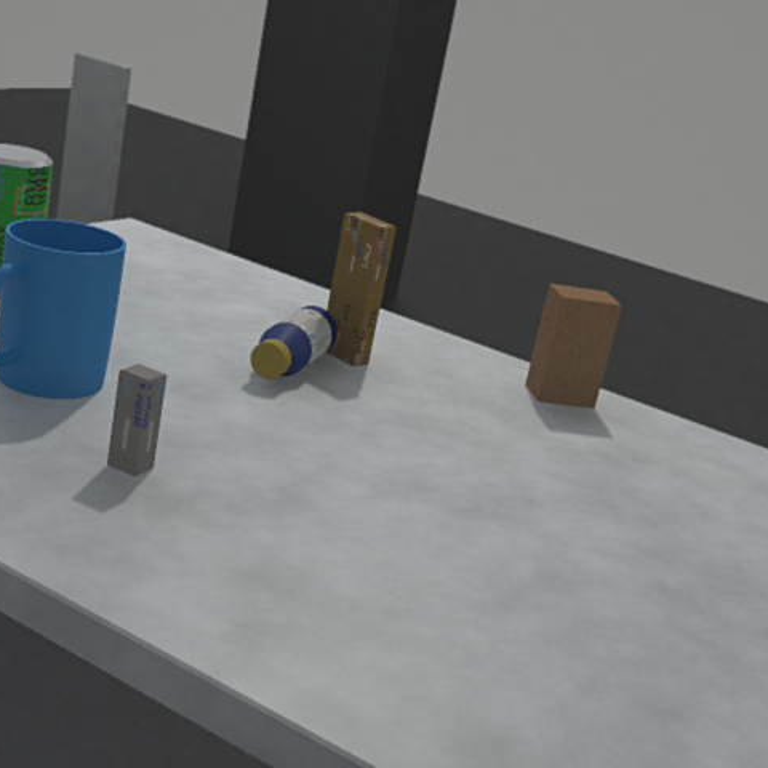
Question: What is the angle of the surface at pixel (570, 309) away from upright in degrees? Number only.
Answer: 1

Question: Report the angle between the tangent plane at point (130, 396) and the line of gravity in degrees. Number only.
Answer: 0

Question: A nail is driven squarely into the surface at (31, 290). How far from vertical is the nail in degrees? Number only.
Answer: 89

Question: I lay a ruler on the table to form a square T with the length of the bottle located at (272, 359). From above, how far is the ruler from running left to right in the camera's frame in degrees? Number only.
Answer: 13

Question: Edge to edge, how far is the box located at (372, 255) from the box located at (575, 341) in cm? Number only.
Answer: 14

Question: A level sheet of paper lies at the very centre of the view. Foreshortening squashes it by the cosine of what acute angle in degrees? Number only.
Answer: 71

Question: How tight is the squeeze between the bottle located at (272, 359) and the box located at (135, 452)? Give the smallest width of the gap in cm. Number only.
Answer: 20

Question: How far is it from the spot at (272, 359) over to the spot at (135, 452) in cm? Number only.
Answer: 22

